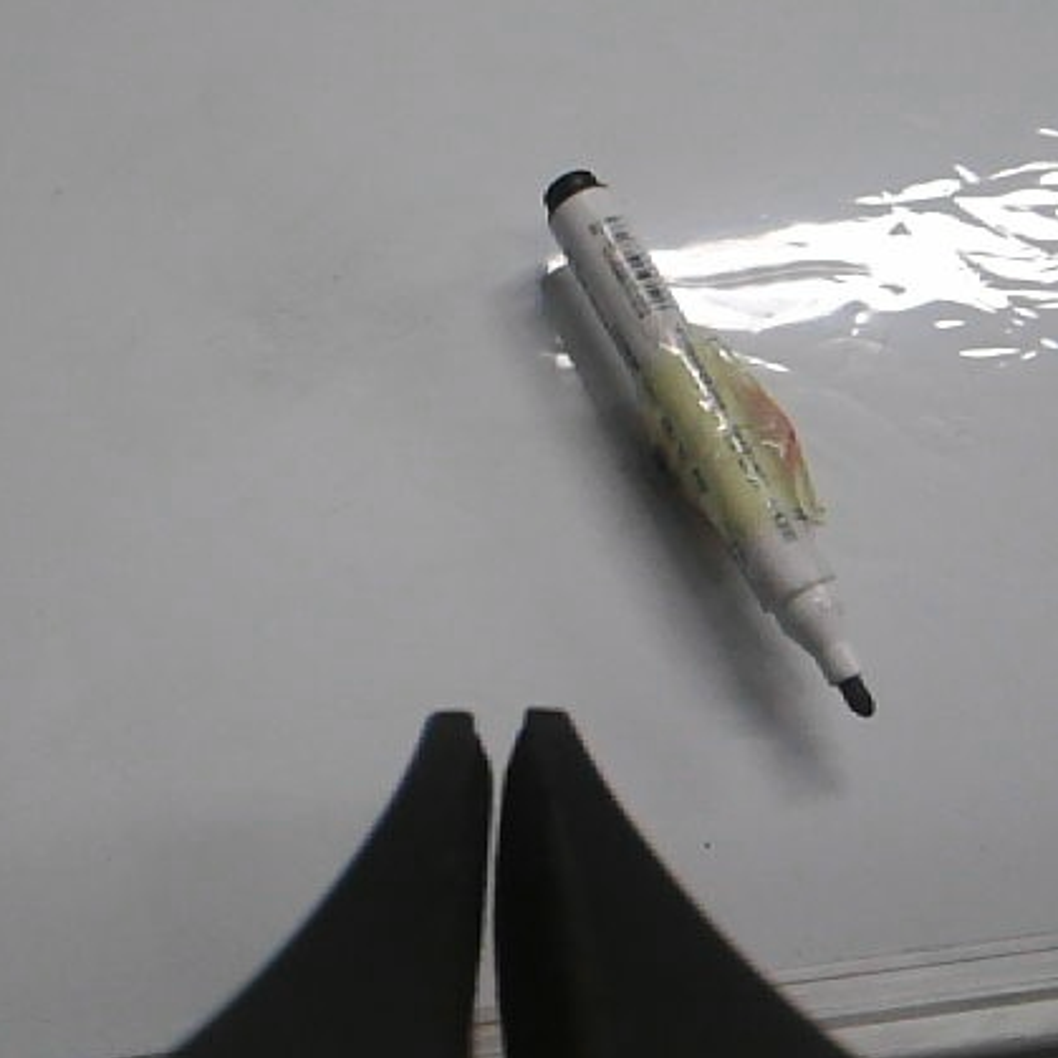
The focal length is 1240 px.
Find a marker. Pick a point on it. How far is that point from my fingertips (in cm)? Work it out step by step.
Where the fingertips would meet: pixel (492, 801), depth ≈ 11.6 cm
Marker: pixel (715, 427), depth ≈ 25.2 cm
Ahead = object depth − fingertip depth = 25.2 − 11.6 = 13.6 cm
Right of the fingertips ≈ 4.5 cm
Down from the fingertips ≈ -3.7 cm
Total distance = √(ahead² + right² + down²) = √(13.6² + 4.5² + (-3.7)²) = 14.8 cm
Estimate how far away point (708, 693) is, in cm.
25.8
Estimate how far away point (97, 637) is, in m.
0.26
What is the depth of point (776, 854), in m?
0.25
